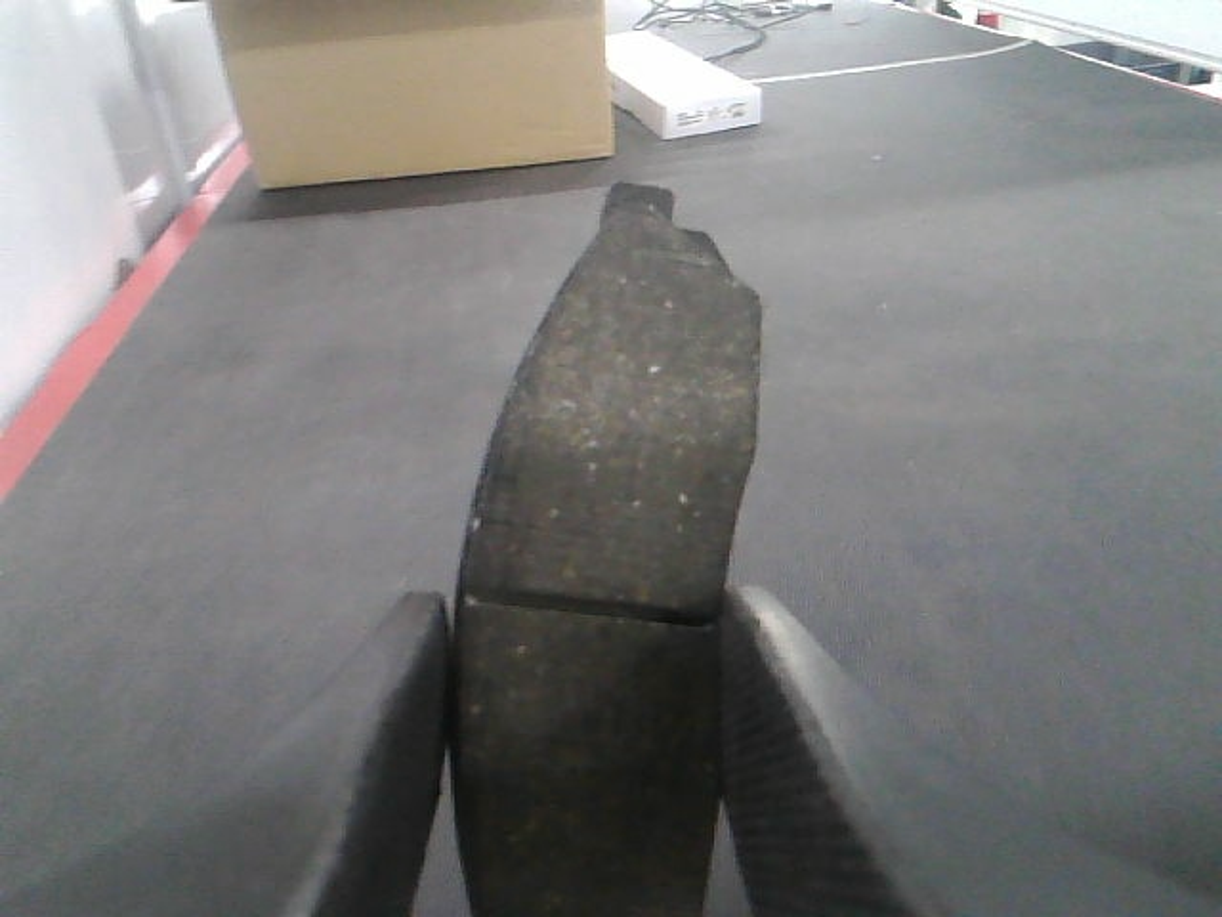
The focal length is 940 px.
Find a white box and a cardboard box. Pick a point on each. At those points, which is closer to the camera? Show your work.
White box: at (676, 94), depth ≈ 123.6 cm
Cardboard box: at (350, 86), depth ≈ 110.3 cm
Depths: 110.3 < 123.6
Closer to the camera: cardboard box
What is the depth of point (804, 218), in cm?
93.4
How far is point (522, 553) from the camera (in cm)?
11.6
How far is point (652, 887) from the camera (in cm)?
12.8
